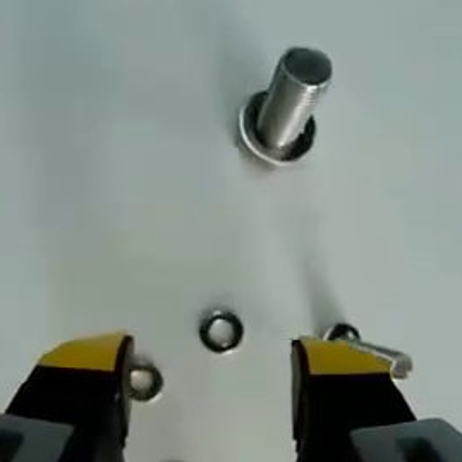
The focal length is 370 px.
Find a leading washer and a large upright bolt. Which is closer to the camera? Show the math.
Leading washer: pixel (222, 332), depth ≈ 15.1 cm
Large upright bolt: pixel (285, 103), depth ≈ 12.4 cm
Depths: 12.4 < 15.1
Closer to the camera: large upright bolt
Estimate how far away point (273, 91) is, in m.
0.127
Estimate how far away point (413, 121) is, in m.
0.181
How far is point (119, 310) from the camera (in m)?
0.154
